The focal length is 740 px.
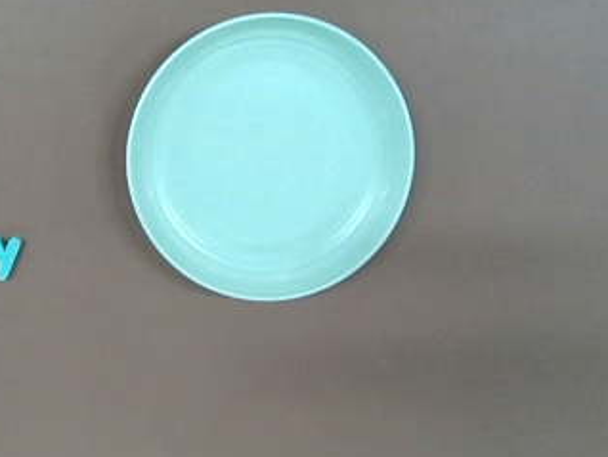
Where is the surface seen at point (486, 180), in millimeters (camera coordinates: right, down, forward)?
(131, -34, 573)

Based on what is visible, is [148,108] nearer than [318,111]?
Yes

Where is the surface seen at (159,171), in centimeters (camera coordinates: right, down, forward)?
(-10.4, -4.1, 52.2)

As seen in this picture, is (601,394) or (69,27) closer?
(69,27)

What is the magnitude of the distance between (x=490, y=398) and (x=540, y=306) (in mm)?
83

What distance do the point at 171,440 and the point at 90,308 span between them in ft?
0.42

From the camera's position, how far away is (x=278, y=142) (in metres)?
0.54

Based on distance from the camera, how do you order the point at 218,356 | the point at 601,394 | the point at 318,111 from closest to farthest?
the point at 318,111 < the point at 218,356 < the point at 601,394

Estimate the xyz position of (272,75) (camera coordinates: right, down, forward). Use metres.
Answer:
(-0.024, -0.106, 0.524)

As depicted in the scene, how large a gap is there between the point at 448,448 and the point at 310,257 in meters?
0.21

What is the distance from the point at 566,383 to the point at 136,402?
0.34m

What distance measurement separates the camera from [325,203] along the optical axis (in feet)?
1.81

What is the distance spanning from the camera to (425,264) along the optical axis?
0.58m

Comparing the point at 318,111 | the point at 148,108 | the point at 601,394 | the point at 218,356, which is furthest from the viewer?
the point at 601,394

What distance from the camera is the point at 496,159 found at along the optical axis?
1.871 ft

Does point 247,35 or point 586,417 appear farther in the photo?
point 586,417

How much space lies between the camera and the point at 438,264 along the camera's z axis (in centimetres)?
58.1

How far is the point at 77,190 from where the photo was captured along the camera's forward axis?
524mm

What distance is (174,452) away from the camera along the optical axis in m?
0.58

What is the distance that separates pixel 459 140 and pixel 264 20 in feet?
0.56

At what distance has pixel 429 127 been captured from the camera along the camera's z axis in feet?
1.83

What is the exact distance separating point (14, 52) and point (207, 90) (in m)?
0.14

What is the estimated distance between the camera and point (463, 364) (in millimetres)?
604
